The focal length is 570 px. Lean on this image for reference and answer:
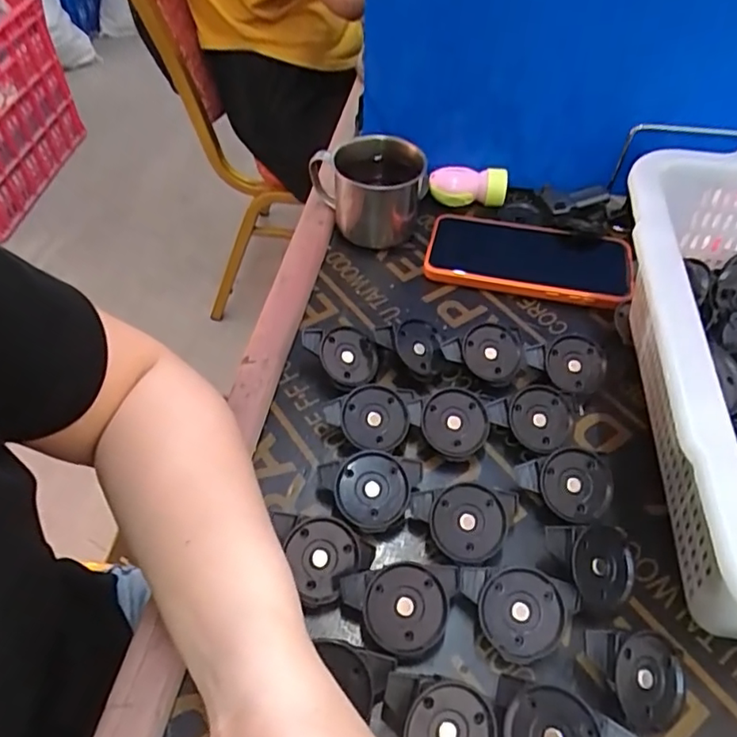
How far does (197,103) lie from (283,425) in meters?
0.811

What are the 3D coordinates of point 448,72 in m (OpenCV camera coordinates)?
(0.057, -0.212, 0.405)

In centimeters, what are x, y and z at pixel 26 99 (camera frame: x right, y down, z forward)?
(-95.3, -75.0, 157.7)

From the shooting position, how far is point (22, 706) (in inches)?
9.11

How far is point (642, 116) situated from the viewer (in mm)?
455

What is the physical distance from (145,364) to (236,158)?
34.35 inches

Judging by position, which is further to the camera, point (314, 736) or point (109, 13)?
point (109, 13)

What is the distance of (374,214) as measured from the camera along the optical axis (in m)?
0.448

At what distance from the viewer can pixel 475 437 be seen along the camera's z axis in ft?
1.146

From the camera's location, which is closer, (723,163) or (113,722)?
(113,722)

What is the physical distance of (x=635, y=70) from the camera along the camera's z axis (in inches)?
14.58

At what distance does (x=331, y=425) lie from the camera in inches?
14.35

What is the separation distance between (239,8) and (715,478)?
903 millimetres

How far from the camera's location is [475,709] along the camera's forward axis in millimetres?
254

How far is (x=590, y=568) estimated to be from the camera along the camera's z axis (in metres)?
0.301

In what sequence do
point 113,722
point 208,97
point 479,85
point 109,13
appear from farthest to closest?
point 109,13 → point 208,97 → point 479,85 → point 113,722

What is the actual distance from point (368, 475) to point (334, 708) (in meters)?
0.152

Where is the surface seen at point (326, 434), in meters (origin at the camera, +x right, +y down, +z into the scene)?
(-0.027, 0.043, 0.367)

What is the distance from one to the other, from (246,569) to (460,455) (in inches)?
6.52

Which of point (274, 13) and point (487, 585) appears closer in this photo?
point (487, 585)

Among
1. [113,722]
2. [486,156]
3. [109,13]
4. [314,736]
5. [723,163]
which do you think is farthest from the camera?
[109,13]

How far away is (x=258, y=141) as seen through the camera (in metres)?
1.025

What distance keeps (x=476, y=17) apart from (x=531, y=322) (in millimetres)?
217
